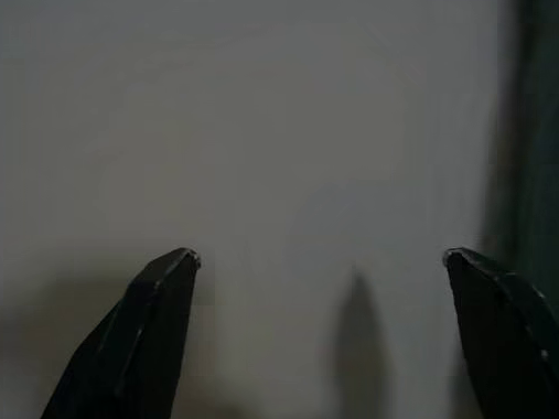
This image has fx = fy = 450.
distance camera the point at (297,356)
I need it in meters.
Around 0.146 m.
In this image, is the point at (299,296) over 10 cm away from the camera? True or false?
True.
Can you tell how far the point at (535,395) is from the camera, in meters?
Around 0.070 m.
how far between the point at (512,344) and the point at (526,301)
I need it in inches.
Around 0.3 in.
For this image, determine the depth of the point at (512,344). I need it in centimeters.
Around 7.7 cm.
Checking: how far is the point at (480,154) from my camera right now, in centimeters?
Around 19.0 cm.
